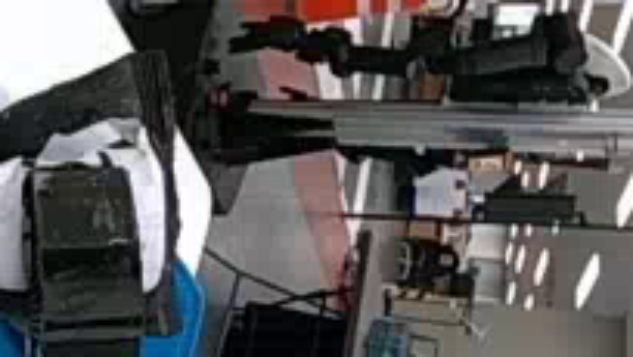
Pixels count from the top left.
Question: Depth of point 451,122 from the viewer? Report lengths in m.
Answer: 1.90 meters

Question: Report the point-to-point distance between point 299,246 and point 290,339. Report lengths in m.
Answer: 1.84 meters

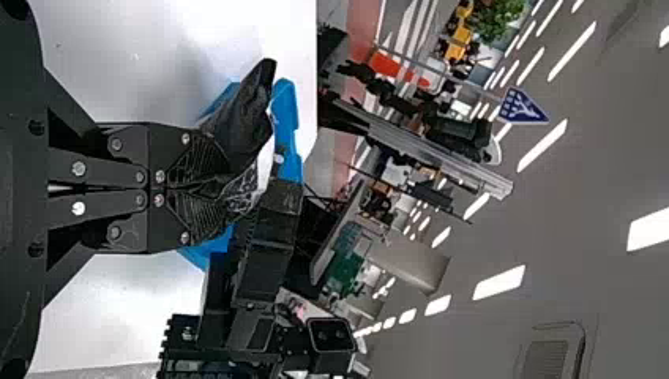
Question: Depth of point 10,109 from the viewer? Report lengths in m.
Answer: 0.08 meters

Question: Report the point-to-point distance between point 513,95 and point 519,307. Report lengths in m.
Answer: 2.20 meters

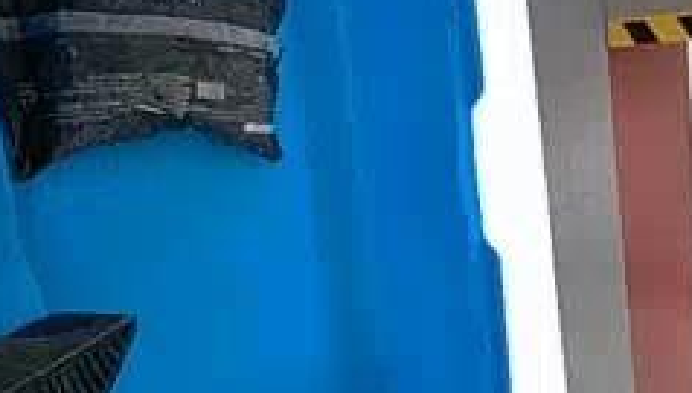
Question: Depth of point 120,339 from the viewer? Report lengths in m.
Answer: 0.17 meters

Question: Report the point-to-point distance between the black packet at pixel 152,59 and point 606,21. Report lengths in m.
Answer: 2.30 meters

